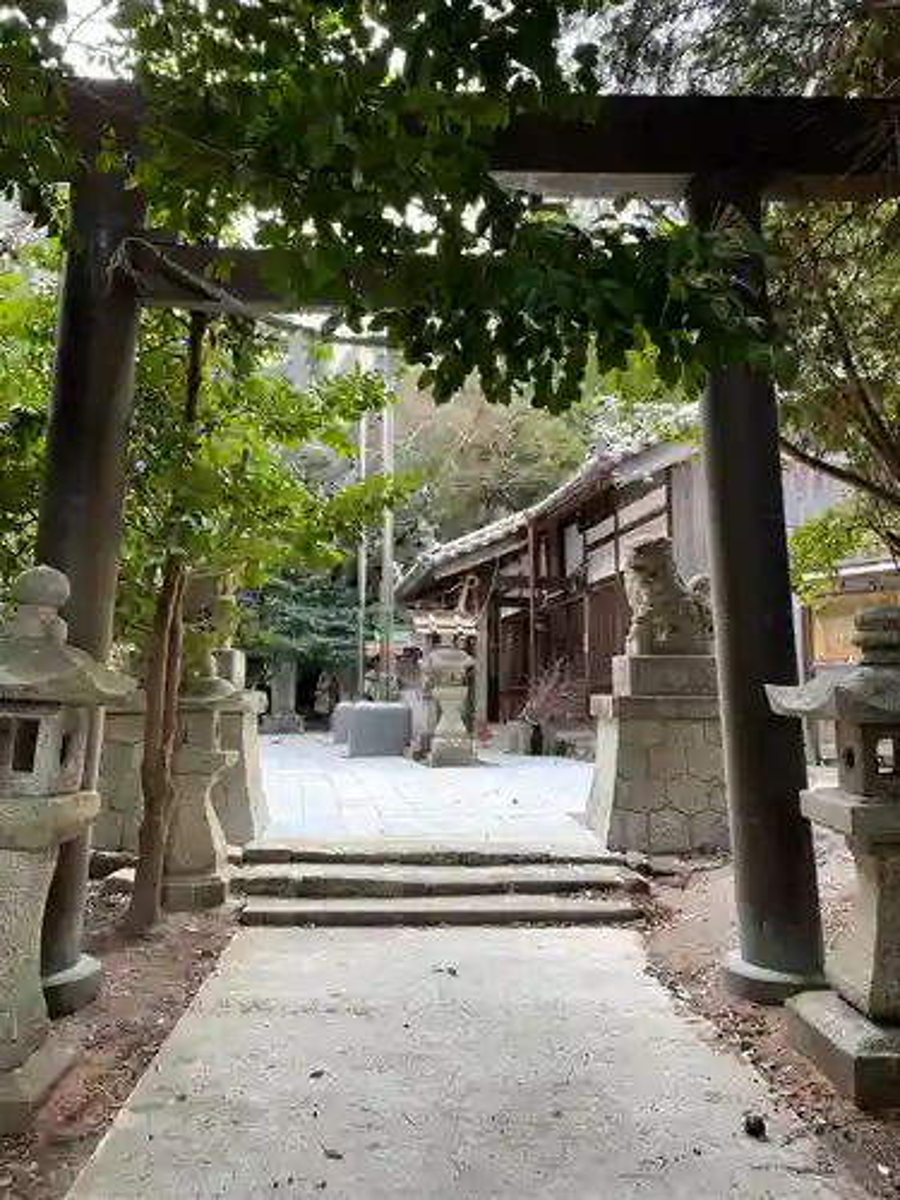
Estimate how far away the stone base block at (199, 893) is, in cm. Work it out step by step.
Endpoints: (162, 896), (228, 890)
True span ~ 39.5 cm
Span in pixels = sqrt((228 - 162)**2 + (896 - 890)**2) = 66 px
Focal length ~ 880 px
Depth = focal length * true span / span in pixels = 880 * 39.5 / 66 = 526.7 cm
